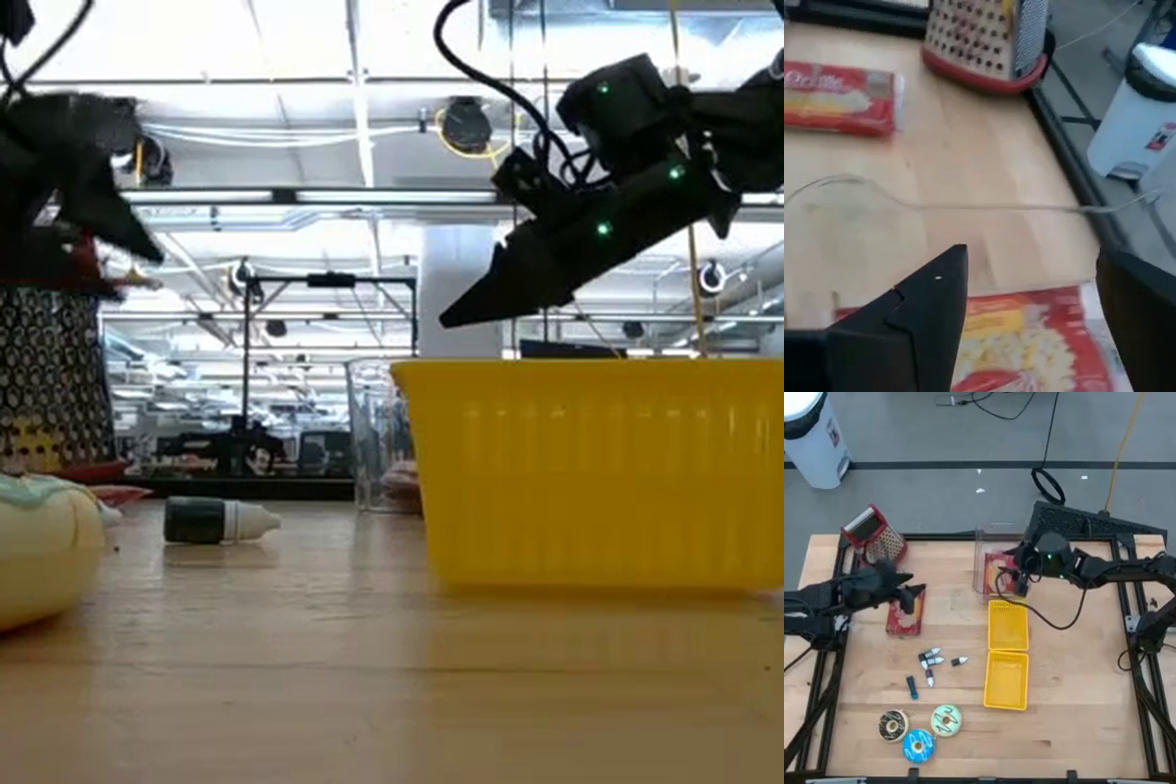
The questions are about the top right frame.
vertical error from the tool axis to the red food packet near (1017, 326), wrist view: 8.4 centimeters down.
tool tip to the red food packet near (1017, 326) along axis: 6.8 centimeters.
